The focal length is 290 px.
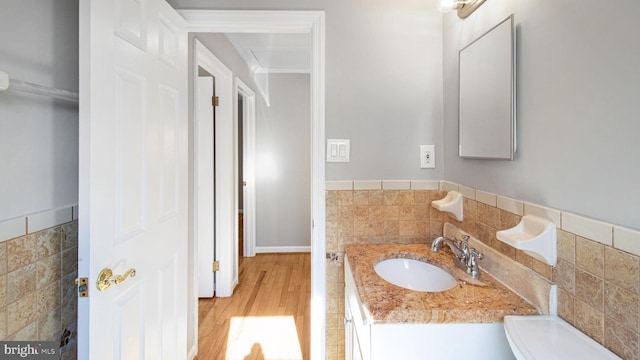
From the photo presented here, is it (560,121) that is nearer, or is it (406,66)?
(560,121)

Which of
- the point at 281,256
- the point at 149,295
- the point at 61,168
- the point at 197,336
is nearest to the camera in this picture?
the point at 61,168

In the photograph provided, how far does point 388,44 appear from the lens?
1.59 meters

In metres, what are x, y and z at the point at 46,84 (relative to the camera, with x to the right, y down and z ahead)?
(-0.86, -0.30, 0.91)

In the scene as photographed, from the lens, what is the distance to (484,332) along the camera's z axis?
3.01ft

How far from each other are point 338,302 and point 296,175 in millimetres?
2512

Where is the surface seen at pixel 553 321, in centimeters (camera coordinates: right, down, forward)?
(68, 41, 85)

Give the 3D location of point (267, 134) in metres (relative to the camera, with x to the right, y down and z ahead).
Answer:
(-0.70, -0.61, 3.90)

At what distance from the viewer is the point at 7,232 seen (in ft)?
2.59

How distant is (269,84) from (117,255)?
3.23m

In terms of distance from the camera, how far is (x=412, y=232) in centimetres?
160

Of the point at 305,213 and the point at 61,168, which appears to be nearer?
the point at 61,168

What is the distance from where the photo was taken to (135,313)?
1.13 m

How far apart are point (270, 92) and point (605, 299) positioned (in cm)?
374

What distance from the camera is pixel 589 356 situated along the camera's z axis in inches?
27.4

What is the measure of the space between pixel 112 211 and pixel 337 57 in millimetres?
1263

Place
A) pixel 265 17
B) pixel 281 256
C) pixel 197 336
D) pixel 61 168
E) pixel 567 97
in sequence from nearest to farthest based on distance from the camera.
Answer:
pixel 567 97, pixel 61 168, pixel 265 17, pixel 197 336, pixel 281 256

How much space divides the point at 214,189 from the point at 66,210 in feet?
5.71

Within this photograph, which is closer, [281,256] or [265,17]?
[265,17]

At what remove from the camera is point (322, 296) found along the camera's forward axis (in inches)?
62.6

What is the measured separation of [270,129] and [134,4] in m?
2.77

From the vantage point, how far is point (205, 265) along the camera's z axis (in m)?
2.66

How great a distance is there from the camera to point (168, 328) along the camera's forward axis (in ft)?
4.60
